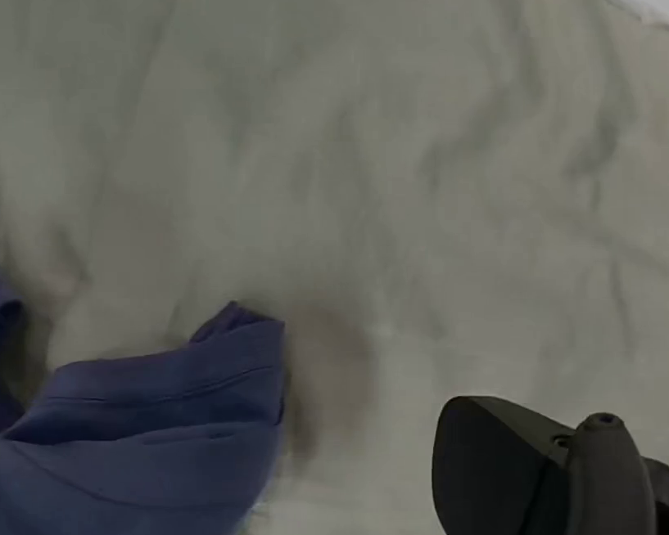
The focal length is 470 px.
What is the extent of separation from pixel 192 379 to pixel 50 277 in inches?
2.78

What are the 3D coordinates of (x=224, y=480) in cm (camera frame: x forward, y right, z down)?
(13.6, -3.1, 6.8)

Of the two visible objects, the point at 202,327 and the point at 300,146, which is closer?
the point at 202,327

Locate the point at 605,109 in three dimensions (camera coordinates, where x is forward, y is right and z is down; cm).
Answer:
(22.6, 15.5, -7.8)

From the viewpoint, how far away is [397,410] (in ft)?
0.516

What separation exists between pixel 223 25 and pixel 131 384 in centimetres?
18.5

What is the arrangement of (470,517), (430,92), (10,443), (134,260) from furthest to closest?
(430,92) > (134,260) > (10,443) > (470,517)

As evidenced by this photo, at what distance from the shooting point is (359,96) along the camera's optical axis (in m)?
0.207

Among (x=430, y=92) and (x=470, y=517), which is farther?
(x=430, y=92)

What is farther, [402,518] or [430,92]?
[430,92]

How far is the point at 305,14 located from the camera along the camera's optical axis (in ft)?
0.748

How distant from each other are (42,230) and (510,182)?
0.658ft

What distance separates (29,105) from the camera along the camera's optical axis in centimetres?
18.5

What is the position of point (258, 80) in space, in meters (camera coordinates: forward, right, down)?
(0.205, -0.033, -0.088)

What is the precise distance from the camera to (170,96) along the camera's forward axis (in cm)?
19.6

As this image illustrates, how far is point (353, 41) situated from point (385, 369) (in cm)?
16.2

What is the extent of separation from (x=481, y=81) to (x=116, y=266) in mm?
194

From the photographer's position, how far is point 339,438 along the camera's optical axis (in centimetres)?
15.1

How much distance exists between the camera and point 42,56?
0.199 m

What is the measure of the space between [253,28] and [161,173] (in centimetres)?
10.1

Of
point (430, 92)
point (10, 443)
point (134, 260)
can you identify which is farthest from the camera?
point (430, 92)

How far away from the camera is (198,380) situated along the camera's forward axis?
14.6 cm

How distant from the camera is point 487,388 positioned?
16.4 centimetres
